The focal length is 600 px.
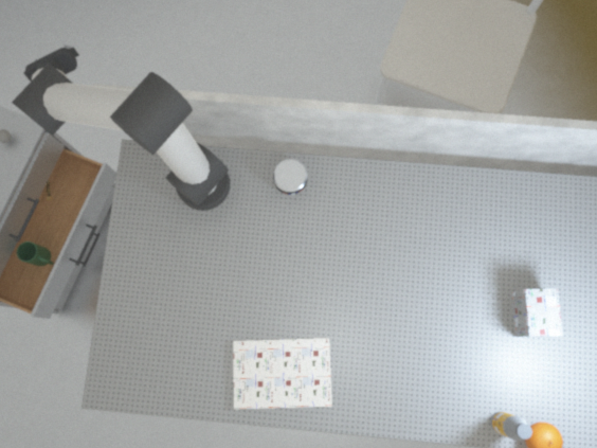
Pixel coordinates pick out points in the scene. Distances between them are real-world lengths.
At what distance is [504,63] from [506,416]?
4.060 feet

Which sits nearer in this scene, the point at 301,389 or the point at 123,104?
the point at 123,104

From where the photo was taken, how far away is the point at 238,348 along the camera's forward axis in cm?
141.3

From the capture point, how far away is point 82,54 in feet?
8.479

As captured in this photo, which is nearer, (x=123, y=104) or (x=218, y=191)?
(x=123, y=104)

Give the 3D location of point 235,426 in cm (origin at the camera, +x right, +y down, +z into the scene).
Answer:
(-23.8, 76.4, 225.7)

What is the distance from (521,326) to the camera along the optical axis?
1370mm

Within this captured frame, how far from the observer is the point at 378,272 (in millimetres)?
1453

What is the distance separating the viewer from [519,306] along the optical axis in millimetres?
1382

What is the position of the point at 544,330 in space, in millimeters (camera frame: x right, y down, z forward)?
(541, 235, 1322)

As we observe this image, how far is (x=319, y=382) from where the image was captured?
139.3 cm

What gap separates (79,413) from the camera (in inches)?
89.64

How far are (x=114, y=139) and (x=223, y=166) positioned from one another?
4.184ft

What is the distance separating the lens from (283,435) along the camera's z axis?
7.370ft

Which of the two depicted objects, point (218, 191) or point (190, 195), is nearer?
point (190, 195)

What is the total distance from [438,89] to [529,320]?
96.5cm

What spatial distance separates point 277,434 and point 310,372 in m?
0.965
